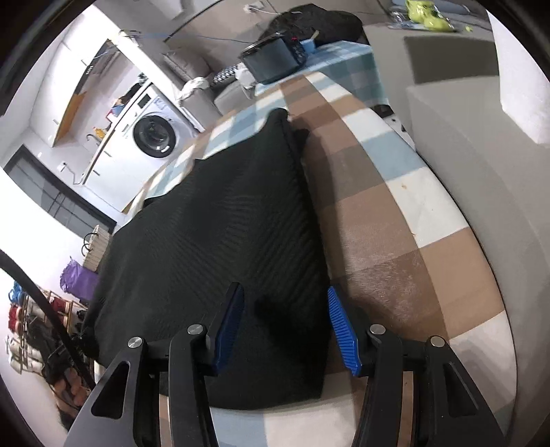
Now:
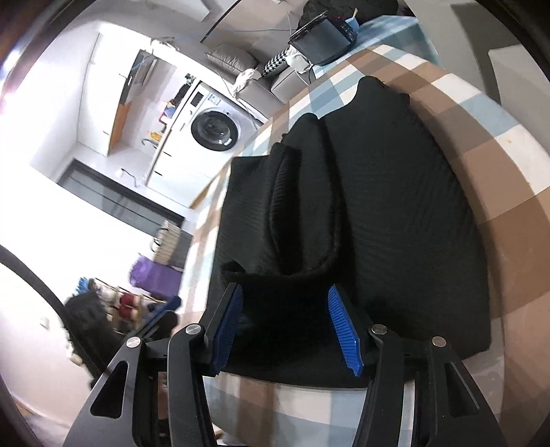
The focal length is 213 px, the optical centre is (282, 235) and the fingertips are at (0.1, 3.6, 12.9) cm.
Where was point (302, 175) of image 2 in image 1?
[190, 211]
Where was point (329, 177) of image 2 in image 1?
[208, 215]
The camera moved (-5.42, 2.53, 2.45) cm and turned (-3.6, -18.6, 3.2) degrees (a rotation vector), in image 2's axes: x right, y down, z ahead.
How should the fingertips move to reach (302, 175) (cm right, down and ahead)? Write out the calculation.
In image 1: (190, 211)
Lens distortion: too large to triangulate
Depth by eye ~ 23.5 cm
Right of the camera ~ 2.3 cm
Down from the camera ~ -6.8 cm
Offset = (right, down, depth) - fingertips = (2.3, -6.8, 23.5) - (0.1, 3.6, 12.9) = (2.2, -10.4, 10.6) cm
Would closing now pinch that exact spot? no
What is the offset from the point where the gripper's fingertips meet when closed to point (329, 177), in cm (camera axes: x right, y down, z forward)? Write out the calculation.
In image 1: (208, 215)
Lens distortion: too large to triangulate
Depth by eye ~ 20.2 cm
Right of the camera ~ 4.7 cm
Down from the camera ~ -5.7 cm
Offset = (right, down, depth) - fingertips = (4.7, -5.7, 20.2) - (0.1, 3.6, 12.9) = (4.6, -9.3, 7.3) cm
Would closing now pinch that exact spot? no
